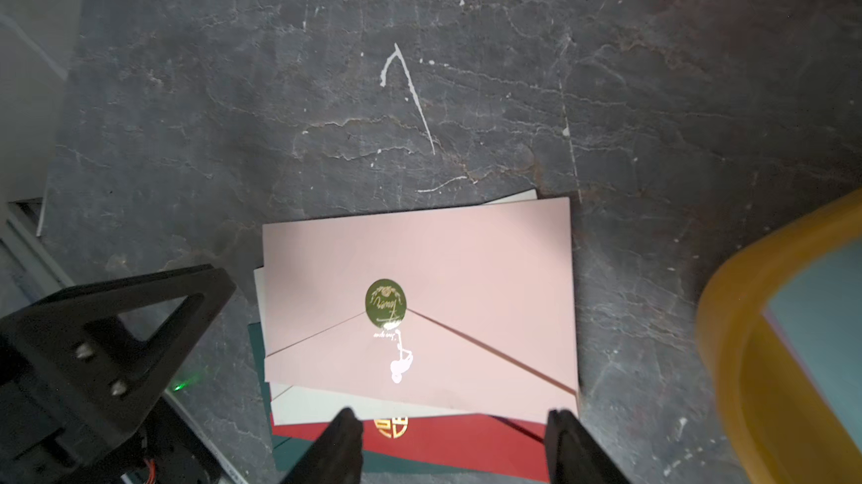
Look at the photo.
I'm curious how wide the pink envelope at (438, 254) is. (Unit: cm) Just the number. 11.3
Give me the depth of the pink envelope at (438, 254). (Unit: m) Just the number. 0.200
